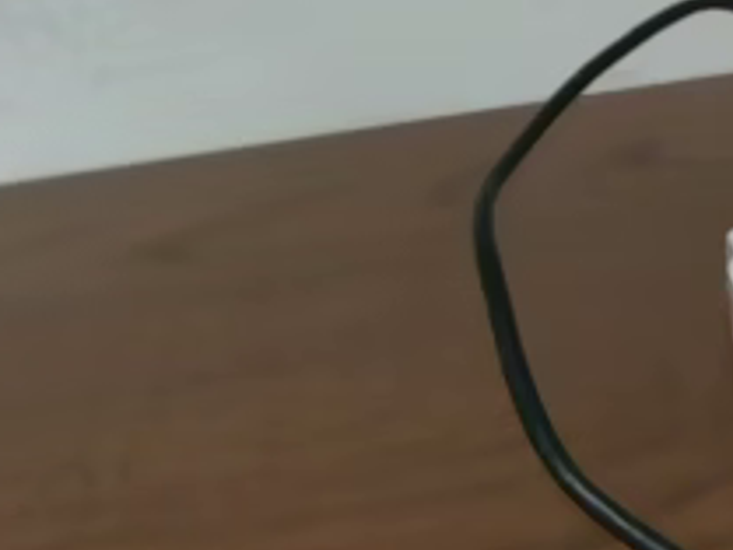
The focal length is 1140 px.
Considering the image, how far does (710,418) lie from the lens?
361 millimetres

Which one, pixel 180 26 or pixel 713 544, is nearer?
pixel 713 544

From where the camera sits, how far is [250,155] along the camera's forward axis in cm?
62.2

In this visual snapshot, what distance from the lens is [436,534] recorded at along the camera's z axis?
346 millimetres

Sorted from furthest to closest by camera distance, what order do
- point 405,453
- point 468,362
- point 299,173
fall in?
1. point 299,173
2. point 468,362
3. point 405,453

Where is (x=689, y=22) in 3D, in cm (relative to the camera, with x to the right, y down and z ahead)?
(17.3, -13.6, 59.4)

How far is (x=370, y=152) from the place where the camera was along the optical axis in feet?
1.964

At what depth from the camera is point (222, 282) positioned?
0.509 metres

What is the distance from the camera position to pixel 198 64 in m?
0.610

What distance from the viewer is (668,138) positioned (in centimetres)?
54.5

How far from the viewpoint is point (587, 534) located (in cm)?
33.1

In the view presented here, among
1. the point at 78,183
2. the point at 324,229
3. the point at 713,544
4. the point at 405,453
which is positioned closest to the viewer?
the point at 713,544

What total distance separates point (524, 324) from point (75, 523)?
0.559 ft

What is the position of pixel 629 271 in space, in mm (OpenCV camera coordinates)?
(106, -1, 450)

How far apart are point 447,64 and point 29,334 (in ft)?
0.818

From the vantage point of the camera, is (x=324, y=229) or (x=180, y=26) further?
(x=180, y=26)

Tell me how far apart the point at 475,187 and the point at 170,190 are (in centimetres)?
16.1

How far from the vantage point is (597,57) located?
59.3cm

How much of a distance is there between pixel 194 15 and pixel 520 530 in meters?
0.356

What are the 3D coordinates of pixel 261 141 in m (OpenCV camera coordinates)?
(-0.054, -0.072, 0.632)

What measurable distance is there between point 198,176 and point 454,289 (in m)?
0.199

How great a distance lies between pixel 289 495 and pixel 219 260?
0.173 meters

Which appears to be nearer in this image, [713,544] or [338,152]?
[713,544]
